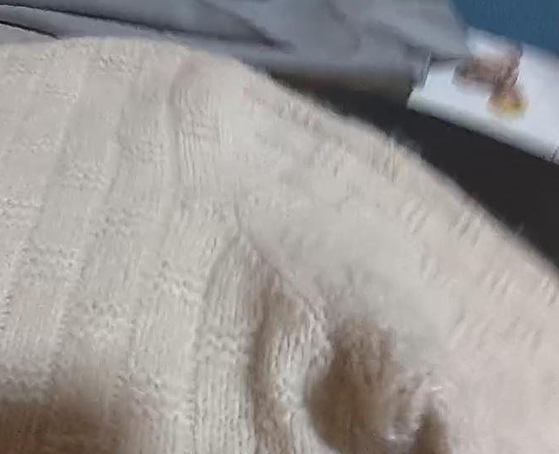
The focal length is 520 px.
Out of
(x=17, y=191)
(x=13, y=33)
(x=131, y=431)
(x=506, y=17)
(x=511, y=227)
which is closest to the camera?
(x=131, y=431)

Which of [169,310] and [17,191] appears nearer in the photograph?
[169,310]

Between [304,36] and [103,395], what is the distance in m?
0.52

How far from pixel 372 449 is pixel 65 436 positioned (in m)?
0.07

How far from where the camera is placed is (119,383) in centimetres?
10.2

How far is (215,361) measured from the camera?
11.1 cm

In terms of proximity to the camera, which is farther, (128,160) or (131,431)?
(128,160)

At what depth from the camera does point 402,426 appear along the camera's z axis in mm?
102

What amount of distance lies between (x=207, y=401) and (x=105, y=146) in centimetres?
9.7

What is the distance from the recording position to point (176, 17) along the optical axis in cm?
52.0

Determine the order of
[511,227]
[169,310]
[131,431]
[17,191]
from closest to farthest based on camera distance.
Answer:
[131,431] → [169,310] → [17,191] → [511,227]

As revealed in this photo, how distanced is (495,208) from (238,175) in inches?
5.75

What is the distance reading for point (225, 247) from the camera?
0.14 m

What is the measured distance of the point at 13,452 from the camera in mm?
85

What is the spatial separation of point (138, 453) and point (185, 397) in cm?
1.6

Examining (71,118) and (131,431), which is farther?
(71,118)

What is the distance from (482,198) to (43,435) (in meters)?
0.22

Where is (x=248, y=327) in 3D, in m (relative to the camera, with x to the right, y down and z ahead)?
(-0.007, 0.023, 0.119)

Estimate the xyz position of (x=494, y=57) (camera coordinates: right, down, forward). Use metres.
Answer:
(0.302, -0.240, 0.639)

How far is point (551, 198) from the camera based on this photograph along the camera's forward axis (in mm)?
269

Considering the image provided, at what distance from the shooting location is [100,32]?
0.51 m

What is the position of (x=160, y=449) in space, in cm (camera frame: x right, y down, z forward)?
(-2.3, 4.4, 9.3)

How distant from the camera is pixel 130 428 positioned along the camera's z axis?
0.311 ft
